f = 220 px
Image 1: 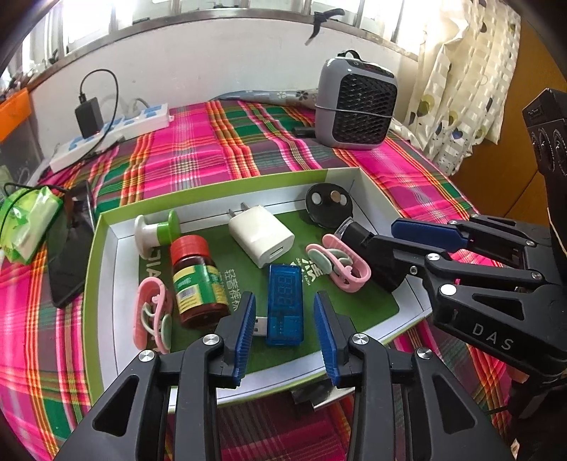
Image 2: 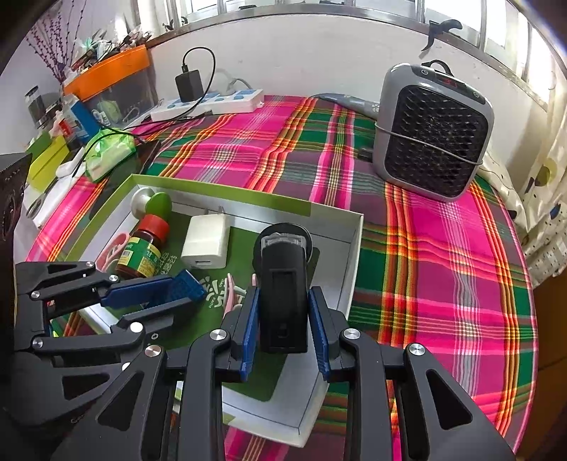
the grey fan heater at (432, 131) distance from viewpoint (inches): 6
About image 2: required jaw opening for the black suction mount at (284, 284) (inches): 1
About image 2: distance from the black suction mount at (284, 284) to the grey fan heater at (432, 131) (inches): 7
